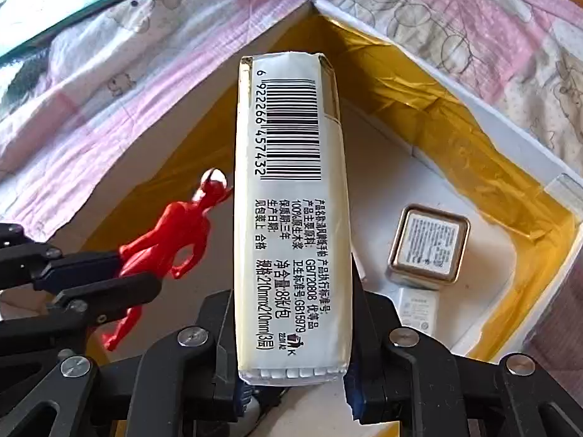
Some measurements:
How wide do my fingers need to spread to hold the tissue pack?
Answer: 0.9 in
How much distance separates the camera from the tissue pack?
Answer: 3.0 in
